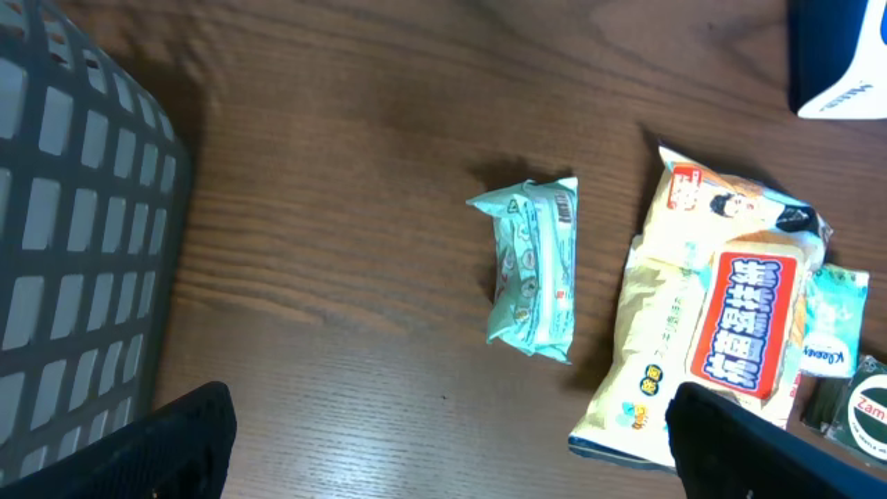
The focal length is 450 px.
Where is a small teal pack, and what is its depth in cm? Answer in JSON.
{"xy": [531, 208], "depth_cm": 28.1}
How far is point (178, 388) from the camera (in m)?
0.303
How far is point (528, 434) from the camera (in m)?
0.315
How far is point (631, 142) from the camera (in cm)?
33.2
